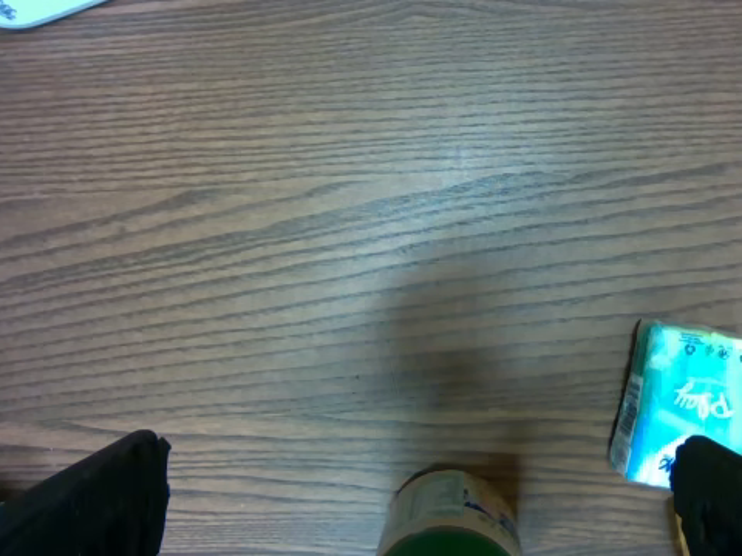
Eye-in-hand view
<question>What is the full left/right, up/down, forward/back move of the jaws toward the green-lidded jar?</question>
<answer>Right by 1 cm; down by 10 cm; forward by 7 cm.</answer>
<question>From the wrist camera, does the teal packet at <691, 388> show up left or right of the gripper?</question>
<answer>Right.</answer>
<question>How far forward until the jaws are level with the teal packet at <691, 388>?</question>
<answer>Approximately 11 cm.</answer>
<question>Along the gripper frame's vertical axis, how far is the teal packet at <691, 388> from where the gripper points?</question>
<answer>Down by 7 cm.</answer>
